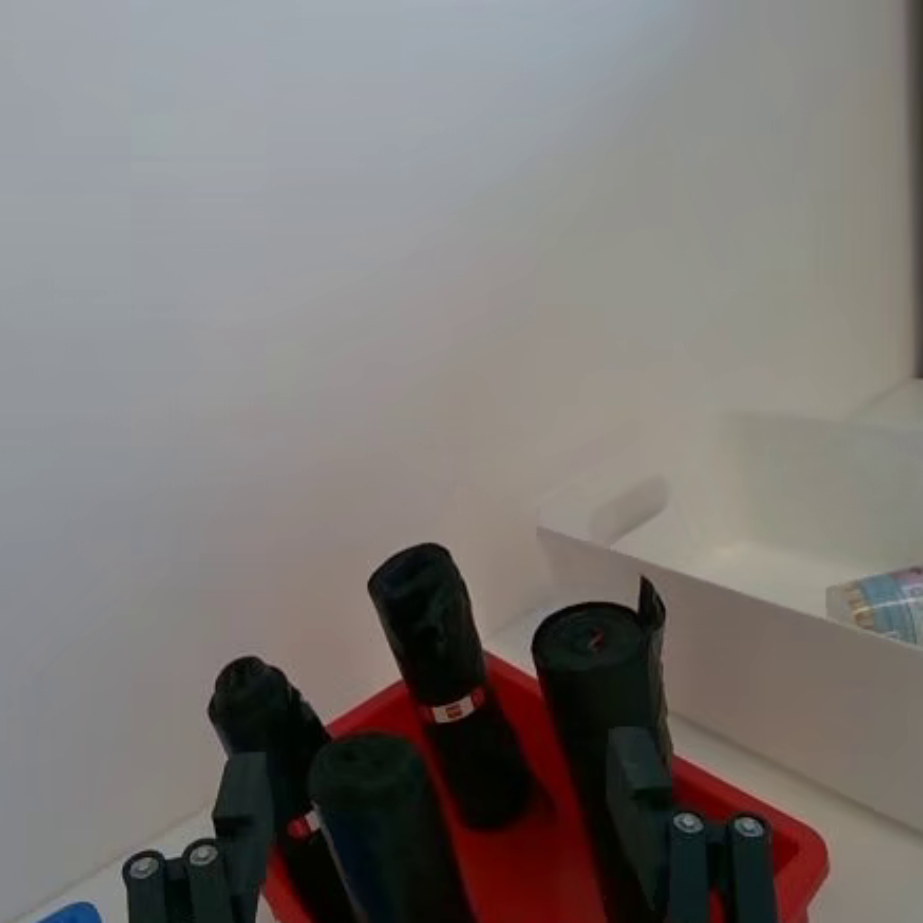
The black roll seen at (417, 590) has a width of 3.8cm.
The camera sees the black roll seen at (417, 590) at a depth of 39.0cm.
